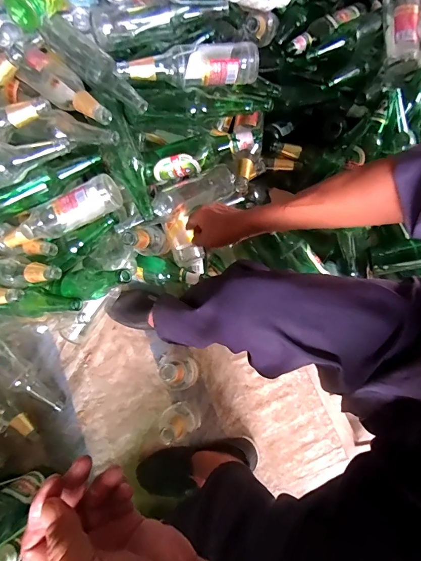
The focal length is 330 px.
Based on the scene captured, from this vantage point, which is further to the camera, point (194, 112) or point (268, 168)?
point (268, 168)

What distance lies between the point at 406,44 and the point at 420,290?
24.24 inches

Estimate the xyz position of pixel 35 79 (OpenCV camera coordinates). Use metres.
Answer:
(-0.335, -0.386, 0.632)

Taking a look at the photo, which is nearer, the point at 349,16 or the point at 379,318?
the point at 379,318

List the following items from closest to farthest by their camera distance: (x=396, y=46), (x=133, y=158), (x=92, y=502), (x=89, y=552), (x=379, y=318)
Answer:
1. (x=89, y=552)
2. (x=92, y=502)
3. (x=379, y=318)
4. (x=133, y=158)
5. (x=396, y=46)

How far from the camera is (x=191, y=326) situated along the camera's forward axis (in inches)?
16.99

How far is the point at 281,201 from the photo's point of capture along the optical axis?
771mm

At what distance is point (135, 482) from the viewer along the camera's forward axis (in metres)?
0.708

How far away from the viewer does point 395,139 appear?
71.4 cm

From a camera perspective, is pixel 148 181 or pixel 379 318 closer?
pixel 379 318

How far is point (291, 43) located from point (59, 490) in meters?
0.901

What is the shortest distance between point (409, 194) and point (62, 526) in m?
0.405

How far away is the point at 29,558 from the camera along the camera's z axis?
22.4 centimetres

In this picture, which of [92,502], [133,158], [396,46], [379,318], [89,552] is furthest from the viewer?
[396,46]

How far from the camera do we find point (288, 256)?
2.471 feet

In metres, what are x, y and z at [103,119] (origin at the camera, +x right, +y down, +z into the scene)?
(-0.192, -0.289, 0.592)

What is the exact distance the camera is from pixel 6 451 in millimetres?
745

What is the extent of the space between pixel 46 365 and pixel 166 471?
0.368m

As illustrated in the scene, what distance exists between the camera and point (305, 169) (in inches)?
31.26

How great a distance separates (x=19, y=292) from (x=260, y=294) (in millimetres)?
519

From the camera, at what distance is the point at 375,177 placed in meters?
0.359

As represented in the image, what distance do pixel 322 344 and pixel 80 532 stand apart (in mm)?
275

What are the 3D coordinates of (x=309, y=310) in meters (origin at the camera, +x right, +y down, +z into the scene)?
(0.106, 0.032, 0.355)
